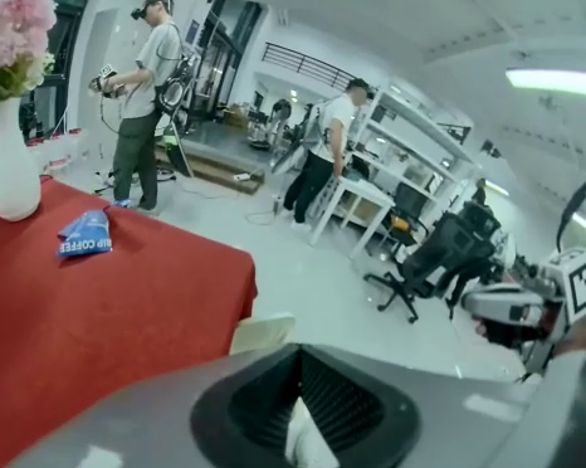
Query: Tell me if the spot at (367, 210) is beyond 2.2 metres from the camera. Yes or no?
Result: yes
Query: Tell me if the spot at (362, 200) is beyond 4.8 metres from the camera. Yes or no?
Result: no
Query: Tell me if the spot at (201, 180) is beyond 0.9 metres from the camera. Yes or no?
Result: yes
Query: Tell me if the spot at (264, 164) is beyond 6 metres from the camera. Yes or no?
Result: no
Query: Tell me if the spot at (195, 349) is beyond 0.08 metres from the camera. Yes or no?
Result: yes
